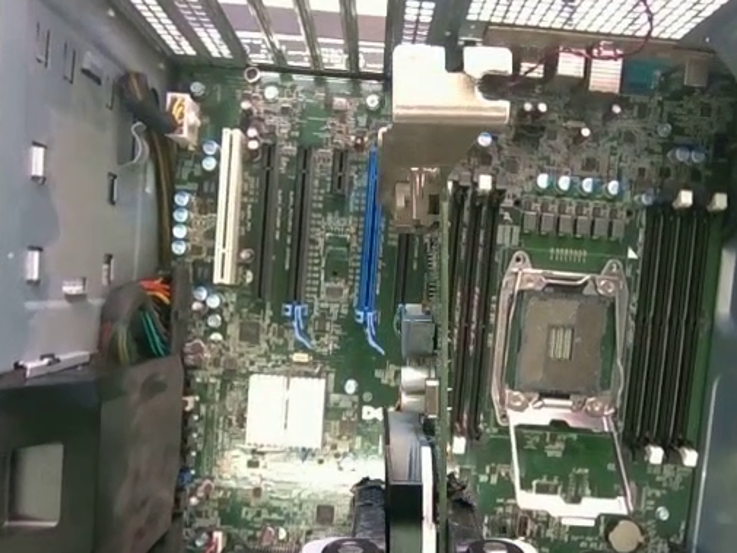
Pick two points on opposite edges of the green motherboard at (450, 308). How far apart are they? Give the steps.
Actual size ≈ 30.2 cm
Opposite edges: (195, 300), (710, 318)
Size in pixels = √((710 - 195)² + (318 - 300)²) = 515 px
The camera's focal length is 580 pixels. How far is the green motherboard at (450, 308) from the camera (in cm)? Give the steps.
Distance from the camera = focal length × actual size / size in pixels = 580 × 30.2 / 515 = 34.0 cm
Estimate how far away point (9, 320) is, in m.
0.202
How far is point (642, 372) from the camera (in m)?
0.339
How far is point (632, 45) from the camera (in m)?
0.300
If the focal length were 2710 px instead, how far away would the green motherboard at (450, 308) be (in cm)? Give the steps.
Distance from the camera = focal length × actual size / size in pixels = 2710 × 30.2 / 515 = 158.9 cm
